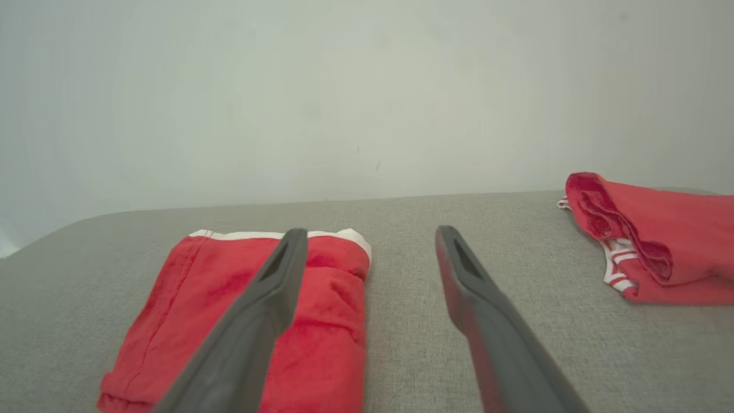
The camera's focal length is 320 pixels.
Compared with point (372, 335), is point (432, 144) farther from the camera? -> Yes
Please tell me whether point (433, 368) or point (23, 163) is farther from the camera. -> Point (23, 163)
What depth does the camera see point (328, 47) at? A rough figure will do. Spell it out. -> Fifty-six centimetres
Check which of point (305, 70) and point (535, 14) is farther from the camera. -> Point (305, 70)
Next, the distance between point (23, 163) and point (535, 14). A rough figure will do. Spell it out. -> One hundred fifteen centimetres
